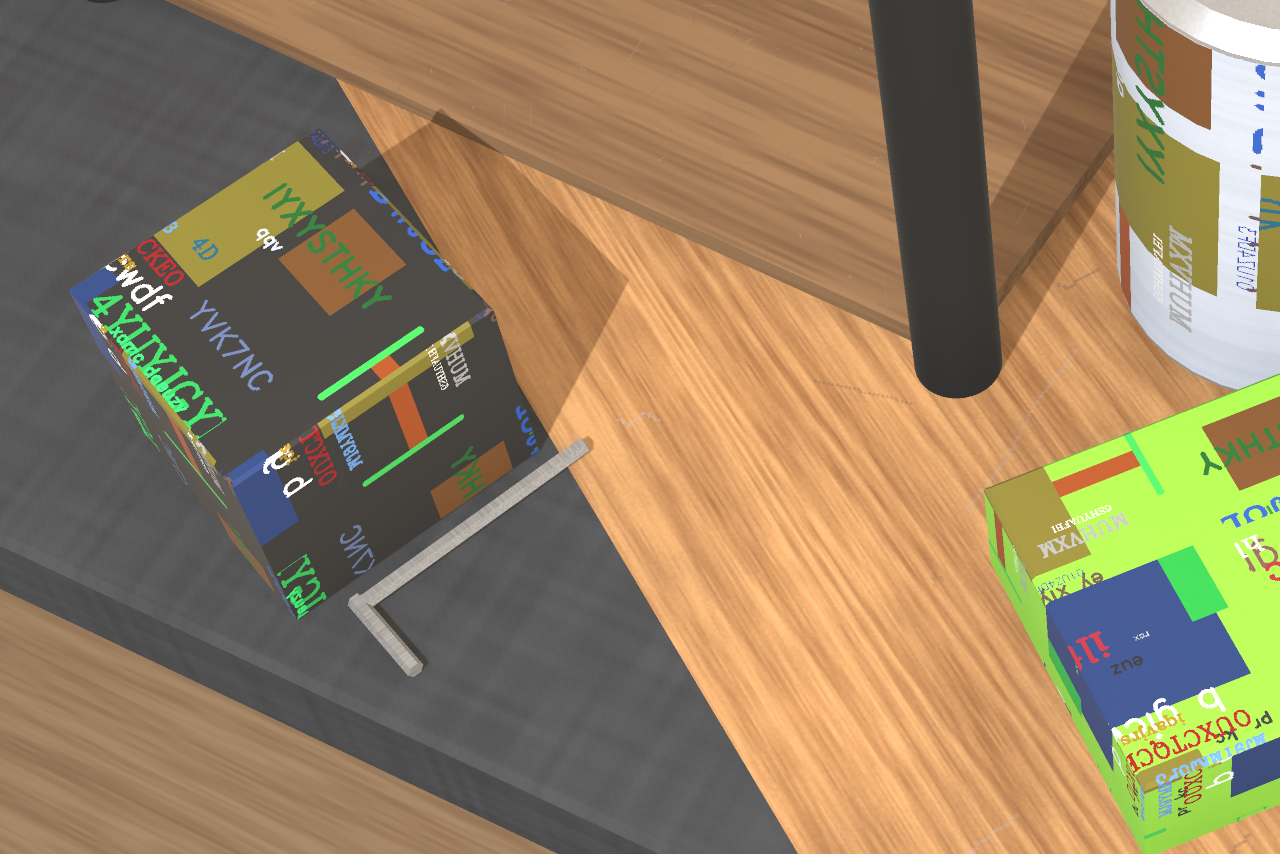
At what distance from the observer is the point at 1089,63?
25.12 inches

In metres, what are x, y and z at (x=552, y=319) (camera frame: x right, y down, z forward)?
(-0.019, -0.023, 0.627)

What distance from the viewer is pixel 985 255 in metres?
0.566

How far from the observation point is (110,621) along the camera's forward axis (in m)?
0.620

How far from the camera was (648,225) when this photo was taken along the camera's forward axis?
0.638 m

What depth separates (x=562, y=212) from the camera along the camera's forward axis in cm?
64.4

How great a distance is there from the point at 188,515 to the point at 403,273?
79mm

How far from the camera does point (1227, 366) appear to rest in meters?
0.580

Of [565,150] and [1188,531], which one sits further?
[565,150]

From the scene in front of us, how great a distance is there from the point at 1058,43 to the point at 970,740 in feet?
0.565

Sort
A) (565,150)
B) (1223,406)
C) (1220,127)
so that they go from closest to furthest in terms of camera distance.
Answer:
(1220,127), (1223,406), (565,150)

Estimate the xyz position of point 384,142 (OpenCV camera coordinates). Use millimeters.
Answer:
(-59, -65, 663)

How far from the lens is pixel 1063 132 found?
2.061 ft

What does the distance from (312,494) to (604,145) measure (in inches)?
4.80

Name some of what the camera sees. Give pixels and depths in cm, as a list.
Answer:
- box (310, 369): 56.5 cm

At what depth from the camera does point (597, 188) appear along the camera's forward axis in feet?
2.103

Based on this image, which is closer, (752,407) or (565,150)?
(752,407)

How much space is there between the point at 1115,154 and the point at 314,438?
168 millimetres
